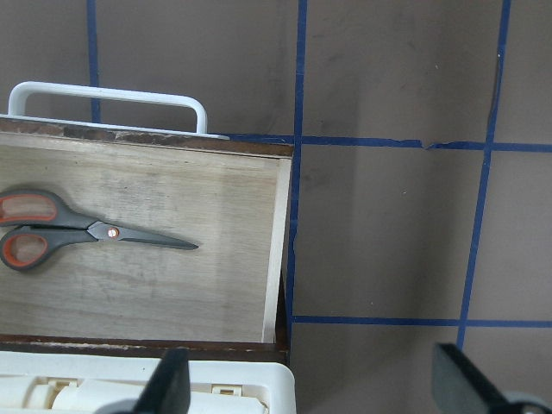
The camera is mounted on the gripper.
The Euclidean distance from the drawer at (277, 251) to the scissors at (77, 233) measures 7 in.
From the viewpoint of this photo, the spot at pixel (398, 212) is 20 in away.
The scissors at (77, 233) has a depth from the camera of 14 in.
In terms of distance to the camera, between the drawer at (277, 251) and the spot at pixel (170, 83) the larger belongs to the spot at pixel (170, 83).
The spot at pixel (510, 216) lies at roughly 20 in from the camera.
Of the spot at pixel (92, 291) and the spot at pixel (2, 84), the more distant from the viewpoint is the spot at pixel (2, 84).
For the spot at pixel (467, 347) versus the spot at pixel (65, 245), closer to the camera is the spot at pixel (65, 245).
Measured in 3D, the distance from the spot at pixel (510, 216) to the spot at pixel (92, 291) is 20 in.
